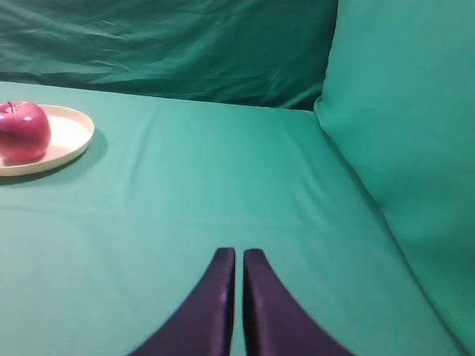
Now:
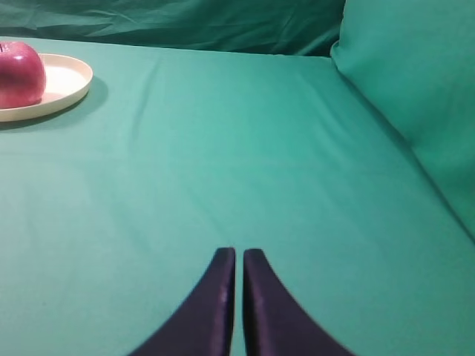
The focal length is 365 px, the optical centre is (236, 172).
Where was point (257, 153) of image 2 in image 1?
[243, 212]
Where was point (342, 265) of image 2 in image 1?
hidden
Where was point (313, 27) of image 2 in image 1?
[299, 83]
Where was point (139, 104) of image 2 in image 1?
[137, 158]
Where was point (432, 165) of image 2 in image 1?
[398, 230]
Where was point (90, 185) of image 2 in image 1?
[91, 243]
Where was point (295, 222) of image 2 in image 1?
hidden
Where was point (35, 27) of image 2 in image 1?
[39, 74]
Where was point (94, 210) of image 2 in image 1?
[94, 269]
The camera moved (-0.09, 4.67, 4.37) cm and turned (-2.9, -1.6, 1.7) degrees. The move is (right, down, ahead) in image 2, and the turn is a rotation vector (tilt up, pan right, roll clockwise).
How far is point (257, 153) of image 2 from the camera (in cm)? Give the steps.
Match in image 1: (243, 212)
Lens distortion: small
Without the rotation = (243, 212) rotated by (2.9, 1.6, -1.7) degrees = (254, 193)
Shift in y = 193 − 153 = 40 px
Pixels from centre = 193 − 172 = 21 px
Depth = (focal length × move down − pixels from centre × move ahead) ÷ shift = (365 × 4.67 − 21 × 4.37) ÷ 40 = (1704.55 − 91.77) ÷ 40 = 1612.78 ÷ 40 = 40.3 cm
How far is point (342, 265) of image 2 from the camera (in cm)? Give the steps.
Match in image 1: hidden, so can't triangulate
Estimated depth ≈ 28.7 cm
